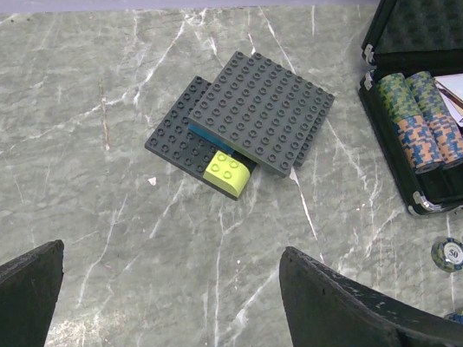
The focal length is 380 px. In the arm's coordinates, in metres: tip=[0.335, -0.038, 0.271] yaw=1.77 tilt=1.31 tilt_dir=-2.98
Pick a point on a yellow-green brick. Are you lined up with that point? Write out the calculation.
Yellow-green brick: pixel (228, 174)
Going straight down, the gripper lands at: (144, 326)
Gap right in the picture: about 0.084 m
Gap up in the picture: about 0.163 m
Picture right, in the arm's axes = (cos(yaw), sin(yaw)) = (cos(1.77), sin(1.77)) = (-0.198, 0.980)
Picture up, in the arm's axes = (-sin(yaw), cos(yaw)) = (-0.980, -0.198)
Move = gap right * picture right + gap up * picture up = 0.084 * (-0.198, 0.980) + 0.163 * (-0.980, -0.198) = (-0.176, 0.050) m
Target = tip + move = (0.335, -0.038) + (-0.176, 0.050) = (0.159, 0.012) m
Length of the move = sqrt((-0.176)^2 + 0.050^2) = 0.183 m
Lined up (within 0.02 m)? 0.183 >= 0.02, so no
